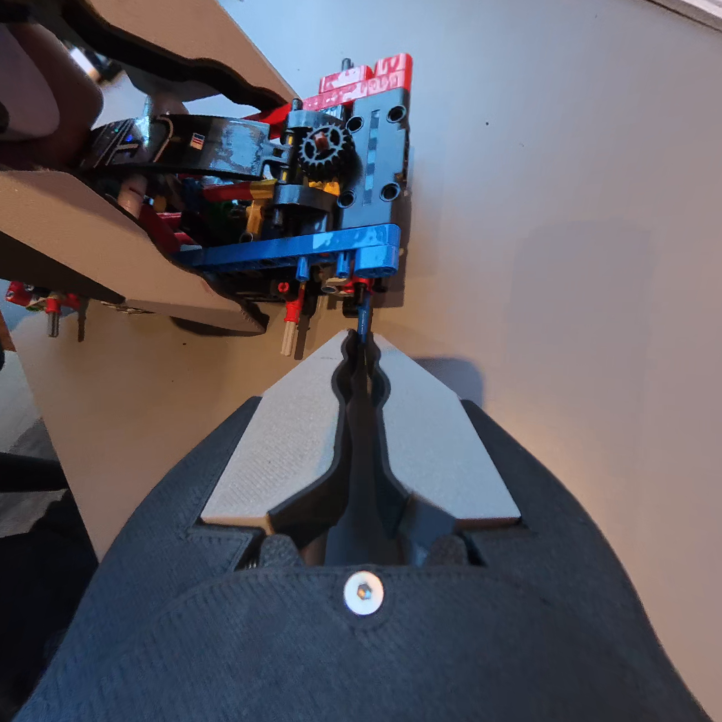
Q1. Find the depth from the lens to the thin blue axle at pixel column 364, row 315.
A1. The thin blue axle at pixel column 364, row 315 sits about 145 mm away.

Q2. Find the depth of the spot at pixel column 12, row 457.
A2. The spot at pixel column 12, row 457 sits about 381 mm away.

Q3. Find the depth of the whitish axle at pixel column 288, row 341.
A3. The whitish axle at pixel column 288, row 341 sits about 150 mm away.

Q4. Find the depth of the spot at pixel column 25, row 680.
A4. The spot at pixel column 25, row 680 sits about 188 mm away.

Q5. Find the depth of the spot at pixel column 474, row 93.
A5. The spot at pixel column 474, row 93 sits about 172 mm away.

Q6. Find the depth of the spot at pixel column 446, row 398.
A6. The spot at pixel column 446, row 398 sits about 96 mm away.

